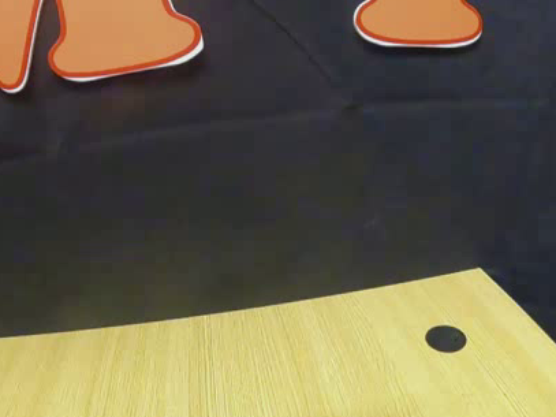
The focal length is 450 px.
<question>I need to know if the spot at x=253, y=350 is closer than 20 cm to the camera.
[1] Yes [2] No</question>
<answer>2</answer>
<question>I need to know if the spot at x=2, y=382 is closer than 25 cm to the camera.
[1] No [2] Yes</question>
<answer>1</answer>
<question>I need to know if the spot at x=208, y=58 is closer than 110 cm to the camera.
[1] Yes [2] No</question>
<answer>1</answer>
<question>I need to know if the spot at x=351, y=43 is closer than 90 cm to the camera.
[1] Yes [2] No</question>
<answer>1</answer>
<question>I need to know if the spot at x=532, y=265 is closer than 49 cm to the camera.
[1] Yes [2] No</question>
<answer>2</answer>
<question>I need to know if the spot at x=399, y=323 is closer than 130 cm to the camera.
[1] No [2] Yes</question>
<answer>2</answer>
